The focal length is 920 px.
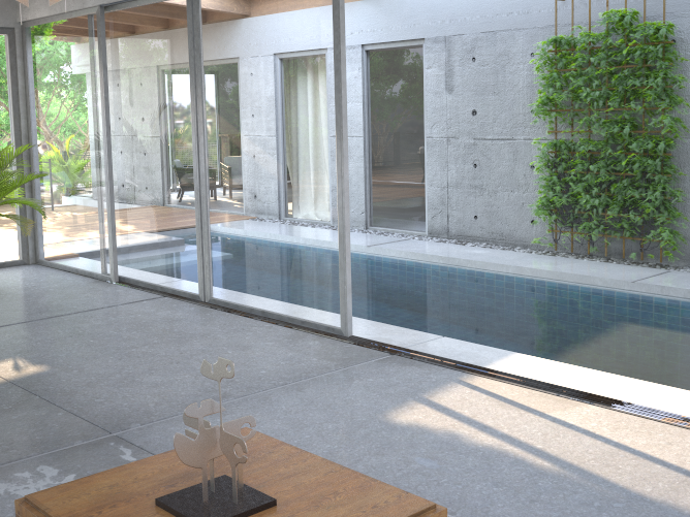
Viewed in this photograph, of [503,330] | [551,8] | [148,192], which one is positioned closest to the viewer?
[503,330]

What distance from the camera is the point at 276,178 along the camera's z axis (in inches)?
282

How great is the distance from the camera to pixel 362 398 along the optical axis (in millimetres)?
5387

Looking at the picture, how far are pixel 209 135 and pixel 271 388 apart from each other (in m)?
2.89

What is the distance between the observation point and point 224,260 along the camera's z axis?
7807 millimetres

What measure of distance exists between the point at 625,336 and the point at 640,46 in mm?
3418

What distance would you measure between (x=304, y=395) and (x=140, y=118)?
409 centimetres

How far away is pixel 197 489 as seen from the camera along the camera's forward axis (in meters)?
3.24

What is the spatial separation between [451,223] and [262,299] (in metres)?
4.39

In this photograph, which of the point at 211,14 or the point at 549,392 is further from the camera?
the point at 211,14

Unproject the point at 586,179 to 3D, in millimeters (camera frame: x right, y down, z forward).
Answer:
(2476, -824, 9548)

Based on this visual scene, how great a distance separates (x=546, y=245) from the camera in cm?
1037

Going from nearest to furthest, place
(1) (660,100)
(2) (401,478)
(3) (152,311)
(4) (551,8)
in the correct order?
(2) (401,478)
(3) (152,311)
(1) (660,100)
(4) (551,8)

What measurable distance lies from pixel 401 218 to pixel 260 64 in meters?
5.21

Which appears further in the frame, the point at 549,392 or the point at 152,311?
the point at 152,311

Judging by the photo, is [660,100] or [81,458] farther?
[660,100]

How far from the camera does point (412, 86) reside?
1158cm

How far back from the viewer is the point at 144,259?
8.79m

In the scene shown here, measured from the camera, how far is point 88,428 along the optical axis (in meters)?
4.95

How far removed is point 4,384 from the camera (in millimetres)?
5770

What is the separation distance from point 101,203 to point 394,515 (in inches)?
264

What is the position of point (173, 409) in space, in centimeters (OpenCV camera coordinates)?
(-99, 86, 525)

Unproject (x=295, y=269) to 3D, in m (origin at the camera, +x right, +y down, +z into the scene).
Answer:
(-0.38, 0.09, 7.13)
